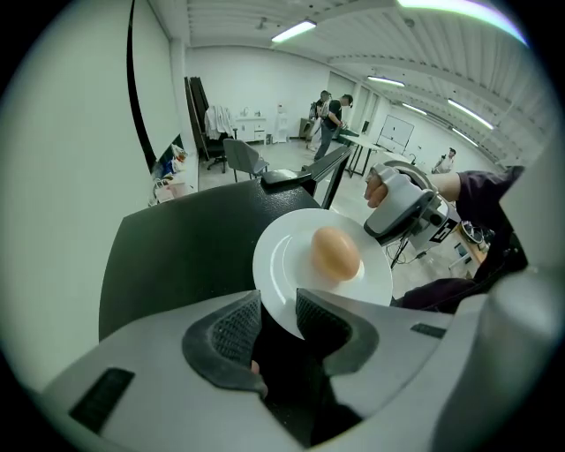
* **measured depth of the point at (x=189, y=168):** 171 cm
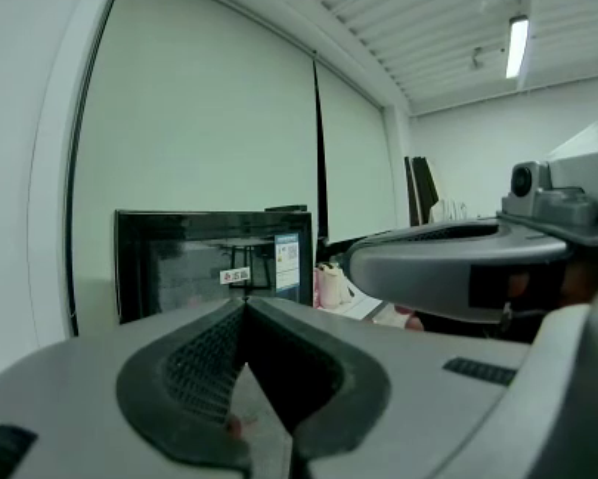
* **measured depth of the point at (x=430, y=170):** 295 cm
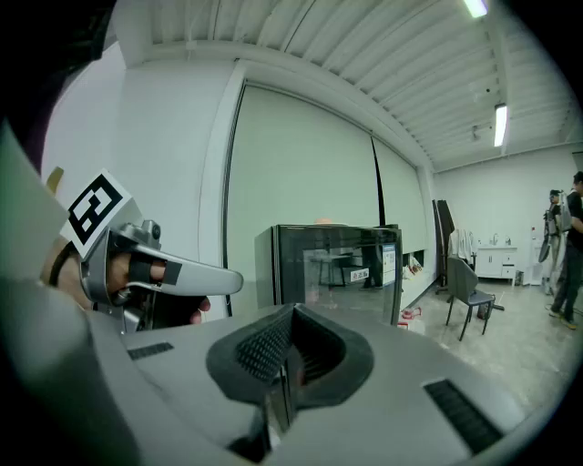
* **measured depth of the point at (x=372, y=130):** 155 cm
